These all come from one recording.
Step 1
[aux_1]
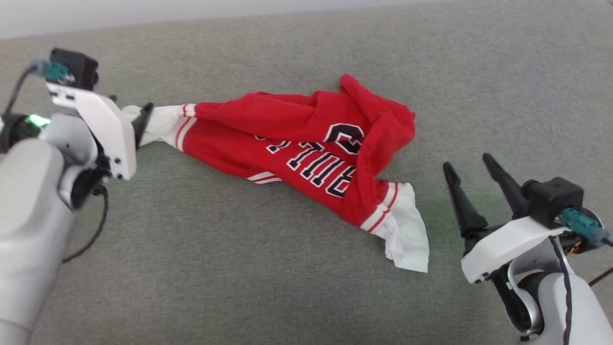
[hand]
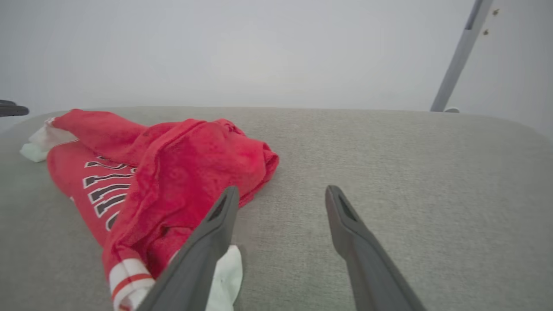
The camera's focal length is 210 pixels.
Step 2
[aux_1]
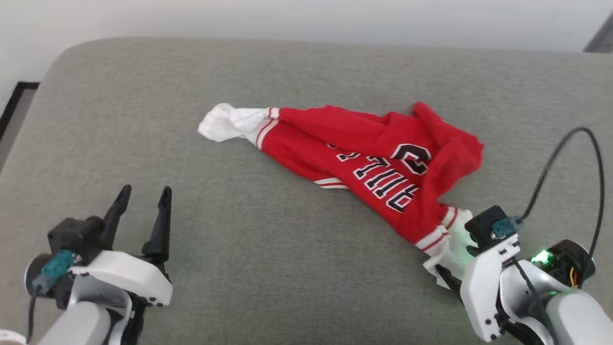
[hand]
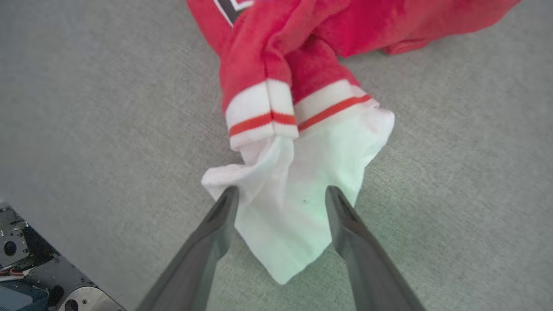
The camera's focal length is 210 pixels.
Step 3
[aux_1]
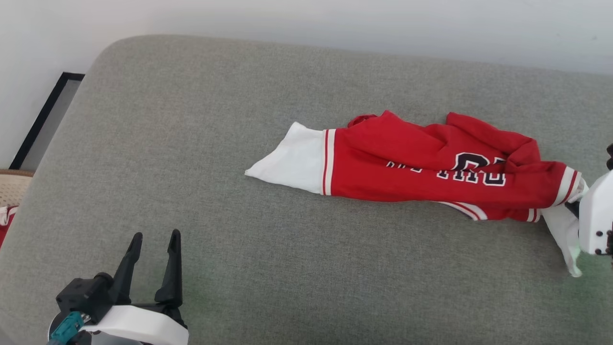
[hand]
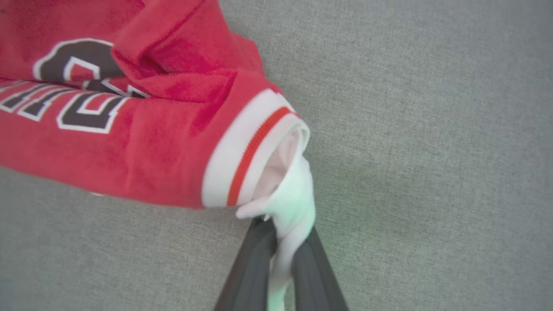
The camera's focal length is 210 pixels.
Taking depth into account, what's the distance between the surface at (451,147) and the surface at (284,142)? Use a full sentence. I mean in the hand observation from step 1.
Measured point to point, the surface at (451,147) and the surface at (284,142) are 220 mm apart.
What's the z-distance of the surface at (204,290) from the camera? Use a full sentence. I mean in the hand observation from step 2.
Along the camera's viewing axis, the surface at (204,290) is 65 mm out.
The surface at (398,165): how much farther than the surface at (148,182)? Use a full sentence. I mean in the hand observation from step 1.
The surface at (398,165) is farther from the camera than the surface at (148,182) by 99 mm.
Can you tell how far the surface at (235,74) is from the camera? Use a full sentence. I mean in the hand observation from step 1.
The surface at (235,74) has a depth from the camera of 527 mm.
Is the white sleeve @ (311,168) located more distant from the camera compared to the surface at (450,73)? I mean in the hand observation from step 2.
Nope
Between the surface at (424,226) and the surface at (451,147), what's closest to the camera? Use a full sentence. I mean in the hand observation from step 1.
Of the surface at (424,226) and the surface at (451,147), nearest the camera position is the surface at (424,226).
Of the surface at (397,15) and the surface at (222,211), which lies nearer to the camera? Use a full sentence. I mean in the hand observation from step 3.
Of the surface at (397,15) and the surface at (222,211), the lower depth value goes to the surface at (222,211).
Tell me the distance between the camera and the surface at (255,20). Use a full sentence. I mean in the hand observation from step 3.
The z-distance from the camera to the surface at (255,20) is 168 mm.
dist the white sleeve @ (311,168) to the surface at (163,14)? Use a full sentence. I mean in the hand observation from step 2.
The Euclidean distance from the white sleeve @ (311,168) to the surface at (163,14) measures 143 mm.
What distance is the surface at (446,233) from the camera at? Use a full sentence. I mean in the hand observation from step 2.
The surface at (446,233) appears at a camera distance of 128 mm.
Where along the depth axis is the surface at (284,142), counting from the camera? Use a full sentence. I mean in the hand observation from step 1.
Seen from the camera, the surface at (284,142) lies at a depth of 296 mm.
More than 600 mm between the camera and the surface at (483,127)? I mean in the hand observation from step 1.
Nope
